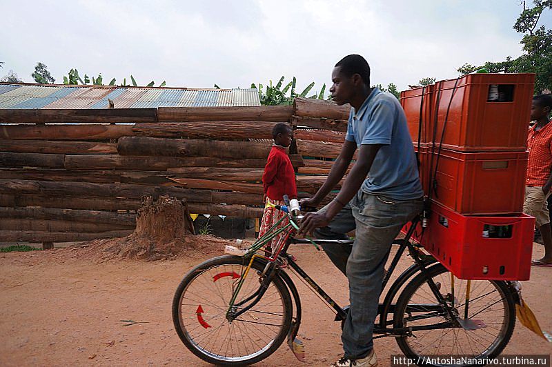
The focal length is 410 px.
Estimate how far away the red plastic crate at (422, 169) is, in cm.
290.8
